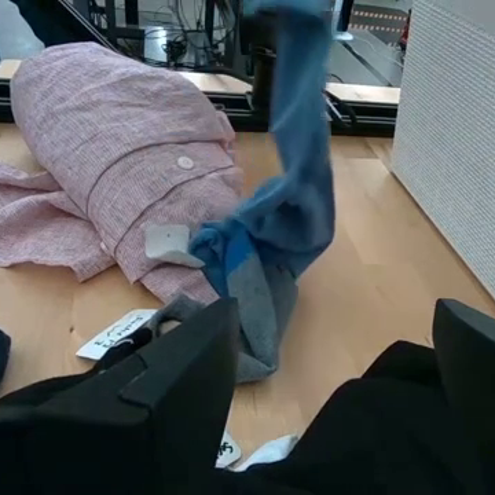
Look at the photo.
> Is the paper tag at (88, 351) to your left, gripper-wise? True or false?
true
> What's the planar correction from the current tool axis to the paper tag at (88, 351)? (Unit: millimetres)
146 to the left / 105 down
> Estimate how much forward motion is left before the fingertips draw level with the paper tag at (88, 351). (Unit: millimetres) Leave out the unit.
144
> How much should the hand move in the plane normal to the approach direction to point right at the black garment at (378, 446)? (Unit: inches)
1.1 to the right / 4.6 down
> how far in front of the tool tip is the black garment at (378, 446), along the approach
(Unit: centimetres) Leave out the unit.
7.9
